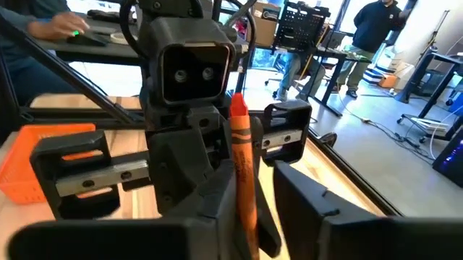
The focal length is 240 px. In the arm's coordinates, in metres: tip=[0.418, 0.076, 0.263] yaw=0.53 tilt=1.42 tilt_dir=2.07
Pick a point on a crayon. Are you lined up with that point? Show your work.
Crayon: pixel (242, 170)
Where the gripper would land if lowered vertically: (252, 189)
Offset right in the picture ≈ -0.008 m
Offset up in the picture ≈ -0.004 m
Picture right, in the arm's axes = (cos(yaw), sin(yaw)) = (cos(0.53), sin(0.53)) = (0.863, 0.506)
Picture up, in the arm's axes = (-sin(yaw), cos(yaw)) = (-0.506, 0.863)
Move = offset right × picture right + offset up × picture up = -0.008 × (0.863, 0.506) + (-0.004) × (-0.506, 0.863) = (-0.005, -0.008) m
Goal = tip + move = (0.418, 0.076) + (-0.005, -0.008) = (0.413, 0.068) m
Distance to move = √((-0.005)² + (-0.008)²) = 0.009 m
Lined up (within 0.02 m)? 0.009 < 0.02, so yes
